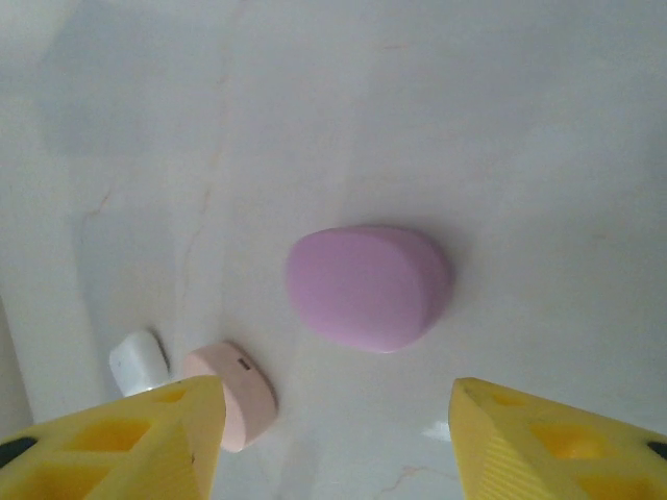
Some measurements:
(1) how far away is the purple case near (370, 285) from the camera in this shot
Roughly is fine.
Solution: Approx. 13cm
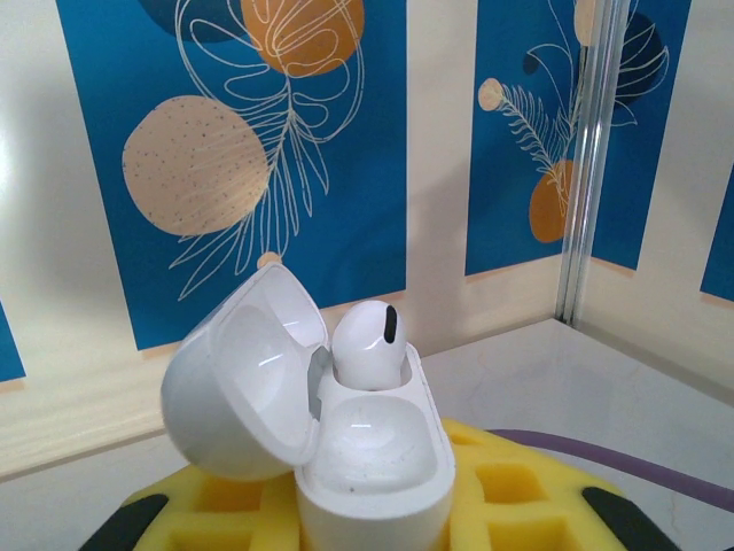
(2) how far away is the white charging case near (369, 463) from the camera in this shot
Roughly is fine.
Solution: Approx. 6cm
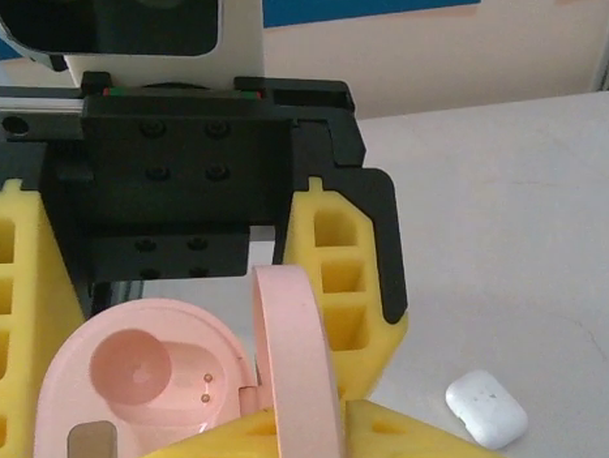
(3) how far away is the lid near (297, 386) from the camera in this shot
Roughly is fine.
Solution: Approx. 7cm
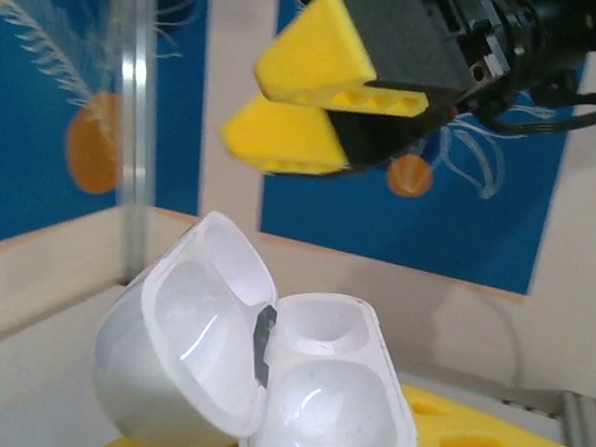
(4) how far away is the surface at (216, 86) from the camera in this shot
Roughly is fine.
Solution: Approx. 79cm
